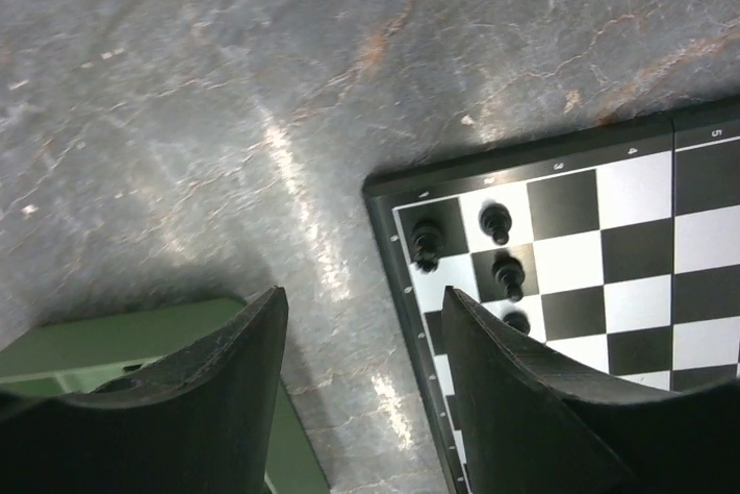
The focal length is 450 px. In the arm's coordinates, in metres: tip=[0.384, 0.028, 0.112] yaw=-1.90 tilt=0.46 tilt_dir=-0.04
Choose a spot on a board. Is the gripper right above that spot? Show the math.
Board: at (658, 204)
Where the gripper would land: (388, 207)
Gap right in the image: about 0.125 m
Gap up in the image: about 0.008 m
Image right, in the arm's axes = (cos(yaw), sin(yaw)) = (cos(-1.90), sin(-1.90)) = (-0.323, -0.946)
Image up, in the arm's axes = (-sin(yaw), cos(yaw)) = (0.946, -0.323)
Move = gap right * image right + gap up * image up = 0.125 * (-0.323, -0.946) + 0.008 * (0.946, -0.323) = (-0.033, -0.121) m
Goal = tip + move = (0.384, 0.028) + (-0.033, -0.121) = (0.351, -0.093) m
Distance to move = sqrt((-0.033)^2 + (-0.121)^2) = 0.125 m
Lined up (within 0.02 m)? 0.125 >= 0.02, so no
